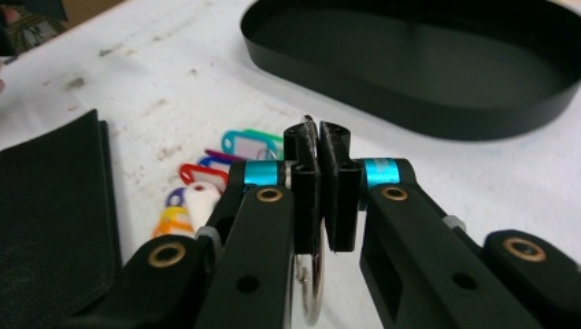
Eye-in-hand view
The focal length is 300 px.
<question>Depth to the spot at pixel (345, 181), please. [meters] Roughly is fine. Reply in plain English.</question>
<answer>The depth is 0.08 m.</answer>
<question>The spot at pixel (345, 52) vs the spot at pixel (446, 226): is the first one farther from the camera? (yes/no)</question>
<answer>Yes.</answer>
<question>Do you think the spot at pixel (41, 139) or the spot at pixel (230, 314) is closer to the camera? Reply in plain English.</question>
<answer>Closer: the spot at pixel (230, 314)</answer>
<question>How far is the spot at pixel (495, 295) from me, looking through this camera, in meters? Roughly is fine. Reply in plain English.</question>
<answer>I'd estimate 0.05 m.</answer>
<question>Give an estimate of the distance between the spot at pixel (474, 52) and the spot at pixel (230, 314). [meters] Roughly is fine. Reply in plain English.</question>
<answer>Somewhere around 0.28 m.</answer>
